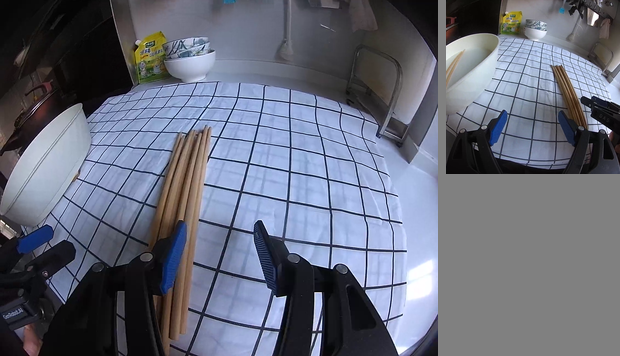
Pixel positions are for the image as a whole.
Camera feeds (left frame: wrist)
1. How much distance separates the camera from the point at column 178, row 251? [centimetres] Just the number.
10
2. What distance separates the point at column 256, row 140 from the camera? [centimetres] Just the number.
21
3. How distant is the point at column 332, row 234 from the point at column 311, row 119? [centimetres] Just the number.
19
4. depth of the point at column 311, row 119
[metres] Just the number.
0.23
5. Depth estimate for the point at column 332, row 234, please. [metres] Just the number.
0.13
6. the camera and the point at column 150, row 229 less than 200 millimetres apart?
Yes.
